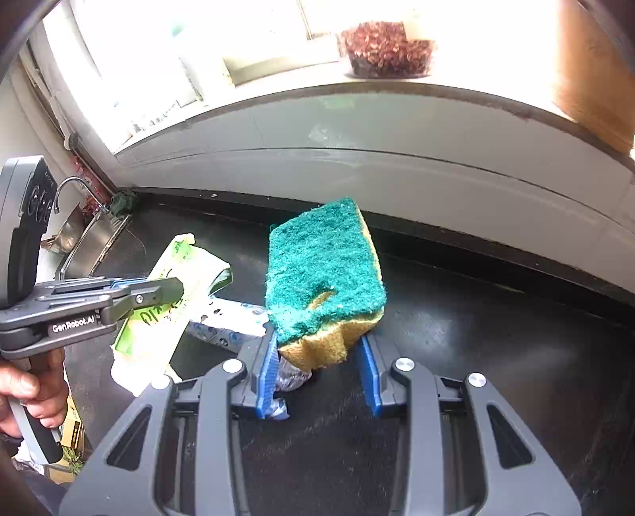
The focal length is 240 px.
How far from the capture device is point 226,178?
0.308m

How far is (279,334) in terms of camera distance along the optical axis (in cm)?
9.6

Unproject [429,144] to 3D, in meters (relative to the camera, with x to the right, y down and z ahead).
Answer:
(0.078, -0.082, 0.146)

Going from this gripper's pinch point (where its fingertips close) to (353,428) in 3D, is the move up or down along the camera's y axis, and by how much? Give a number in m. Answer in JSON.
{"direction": "down", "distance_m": 0.105}

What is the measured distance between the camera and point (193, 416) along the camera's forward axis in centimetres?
6.0

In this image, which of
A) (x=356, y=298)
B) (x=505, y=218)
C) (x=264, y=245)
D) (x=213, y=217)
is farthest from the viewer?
(x=213, y=217)

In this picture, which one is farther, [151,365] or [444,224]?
[444,224]

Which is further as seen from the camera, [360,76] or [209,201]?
[209,201]

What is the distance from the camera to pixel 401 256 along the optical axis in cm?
24.6

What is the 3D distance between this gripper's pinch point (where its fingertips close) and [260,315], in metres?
0.130

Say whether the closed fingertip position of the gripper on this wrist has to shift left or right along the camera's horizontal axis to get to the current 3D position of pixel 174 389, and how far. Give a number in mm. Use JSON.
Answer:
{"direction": "left", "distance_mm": 49}

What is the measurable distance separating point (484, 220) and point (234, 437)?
0.723 feet

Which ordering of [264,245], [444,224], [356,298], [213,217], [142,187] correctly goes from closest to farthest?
[356,298], [444,224], [264,245], [213,217], [142,187]

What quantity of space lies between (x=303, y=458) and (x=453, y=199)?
256mm

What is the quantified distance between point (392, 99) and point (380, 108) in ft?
0.040

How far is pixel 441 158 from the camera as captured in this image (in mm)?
151

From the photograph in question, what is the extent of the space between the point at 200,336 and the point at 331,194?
0.690 ft

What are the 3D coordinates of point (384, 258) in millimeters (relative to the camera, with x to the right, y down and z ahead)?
(69, -2, 254)

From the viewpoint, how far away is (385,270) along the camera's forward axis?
24.6 centimetres

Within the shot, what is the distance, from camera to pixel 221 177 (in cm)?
31.1

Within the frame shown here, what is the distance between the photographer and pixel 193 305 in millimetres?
148

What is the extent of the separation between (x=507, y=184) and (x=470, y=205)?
0.040m

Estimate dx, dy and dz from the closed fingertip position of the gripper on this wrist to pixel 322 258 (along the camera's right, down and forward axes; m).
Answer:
(0.000, -0.037, -0.014)

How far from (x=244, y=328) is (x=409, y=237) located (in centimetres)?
18.1

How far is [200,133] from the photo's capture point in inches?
9.64

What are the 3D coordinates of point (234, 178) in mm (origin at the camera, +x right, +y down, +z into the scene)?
(-113, -109, 298)

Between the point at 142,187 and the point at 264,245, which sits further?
the point at 142,187
